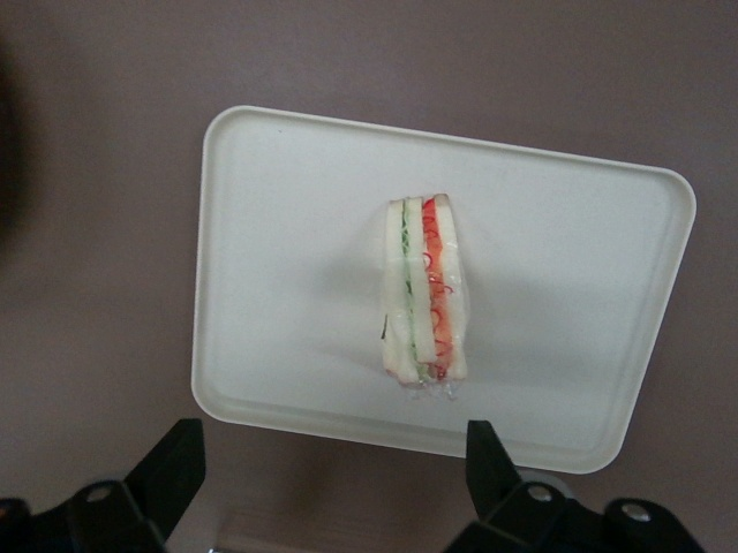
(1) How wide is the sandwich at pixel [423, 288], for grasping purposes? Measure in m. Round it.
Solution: about 0.06 m
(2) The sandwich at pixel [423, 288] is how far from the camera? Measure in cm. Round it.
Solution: about 30 cm
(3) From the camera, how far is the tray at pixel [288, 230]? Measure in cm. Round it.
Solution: about 36 cm
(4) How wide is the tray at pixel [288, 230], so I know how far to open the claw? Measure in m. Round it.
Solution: about 0.27 m
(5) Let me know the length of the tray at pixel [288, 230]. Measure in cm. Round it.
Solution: about 39 cm
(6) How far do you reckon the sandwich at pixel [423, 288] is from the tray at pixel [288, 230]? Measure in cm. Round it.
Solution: about 13 cm
